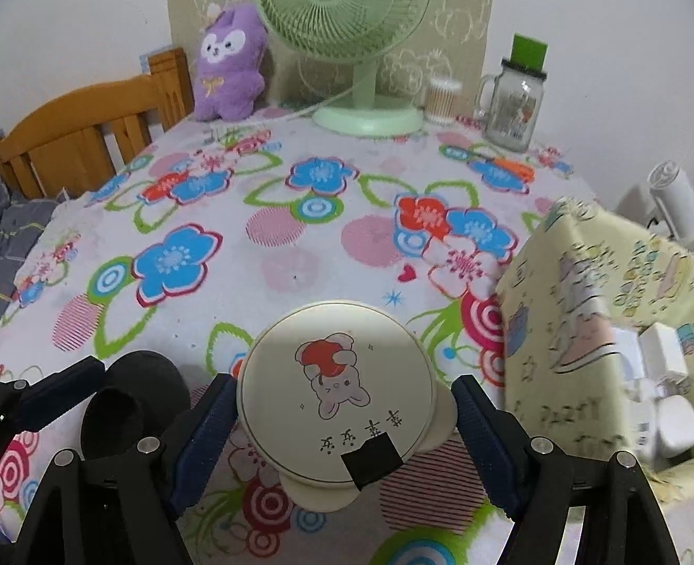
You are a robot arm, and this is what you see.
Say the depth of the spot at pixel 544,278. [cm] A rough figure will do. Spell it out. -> Fifteen centimetres.
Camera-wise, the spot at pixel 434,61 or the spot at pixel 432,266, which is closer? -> The spot at pixel 432,266.
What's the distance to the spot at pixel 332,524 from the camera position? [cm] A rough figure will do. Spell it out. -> Thirteen centimetres.
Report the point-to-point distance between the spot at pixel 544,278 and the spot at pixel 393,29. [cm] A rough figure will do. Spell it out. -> Thirty-two centimetres.
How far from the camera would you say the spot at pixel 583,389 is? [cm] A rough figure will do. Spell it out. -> Nine centimetres.
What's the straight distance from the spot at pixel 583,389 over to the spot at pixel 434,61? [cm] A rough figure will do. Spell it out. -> Fifty-seven centimetres.
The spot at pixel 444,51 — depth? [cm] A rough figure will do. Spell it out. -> Forty-four centimetres.
